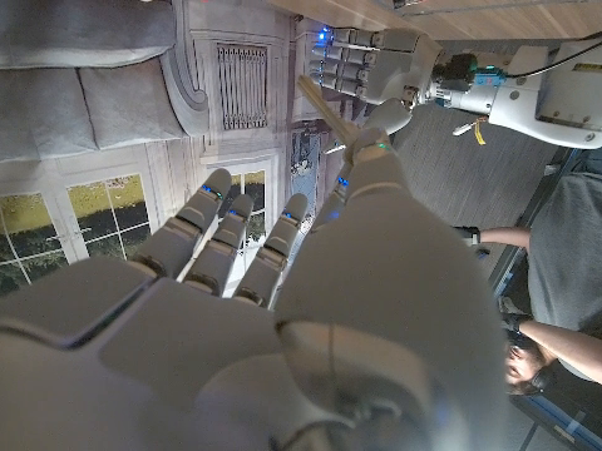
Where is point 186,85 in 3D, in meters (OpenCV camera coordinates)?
(-0.272, -0.304, 0.658)

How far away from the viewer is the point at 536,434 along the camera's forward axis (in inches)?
61.73

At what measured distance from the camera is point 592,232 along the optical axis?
109.6 centimetres

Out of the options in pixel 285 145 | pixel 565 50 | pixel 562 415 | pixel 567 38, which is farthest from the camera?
pixel 562 415

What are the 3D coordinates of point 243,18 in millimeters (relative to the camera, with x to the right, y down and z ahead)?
(-140, -466, 689)

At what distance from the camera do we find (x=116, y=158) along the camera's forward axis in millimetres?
618

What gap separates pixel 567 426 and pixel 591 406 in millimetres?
158

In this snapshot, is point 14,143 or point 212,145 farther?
point 212,145

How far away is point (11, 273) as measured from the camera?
563mm

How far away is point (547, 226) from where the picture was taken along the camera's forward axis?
121.3 centimetres

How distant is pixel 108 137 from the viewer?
591 mm

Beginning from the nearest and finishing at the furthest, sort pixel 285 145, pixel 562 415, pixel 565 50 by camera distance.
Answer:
1. pixel 565 50
2. pixel 285 145
3. pixel 562 415

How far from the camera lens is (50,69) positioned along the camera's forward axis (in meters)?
0.501

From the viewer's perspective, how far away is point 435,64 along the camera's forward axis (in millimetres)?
347

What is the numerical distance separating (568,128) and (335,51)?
11.77 inches

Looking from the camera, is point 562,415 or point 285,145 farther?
point 562,415

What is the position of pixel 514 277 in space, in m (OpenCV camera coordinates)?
(1.205, 0.275, 1.614)

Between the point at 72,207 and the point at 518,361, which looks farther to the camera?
the point at 518,361

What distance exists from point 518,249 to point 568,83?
5.442ft

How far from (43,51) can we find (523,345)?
1.739 metres

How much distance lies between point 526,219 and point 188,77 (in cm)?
175.6

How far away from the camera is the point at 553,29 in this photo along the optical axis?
0.553 meters

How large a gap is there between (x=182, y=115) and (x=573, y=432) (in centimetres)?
224.4
